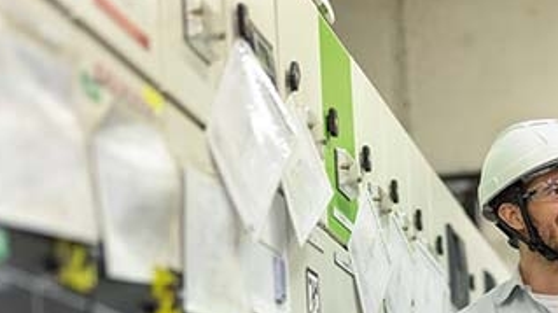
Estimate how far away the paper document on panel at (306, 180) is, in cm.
284.4
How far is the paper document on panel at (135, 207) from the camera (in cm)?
196.0
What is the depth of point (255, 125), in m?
2.484
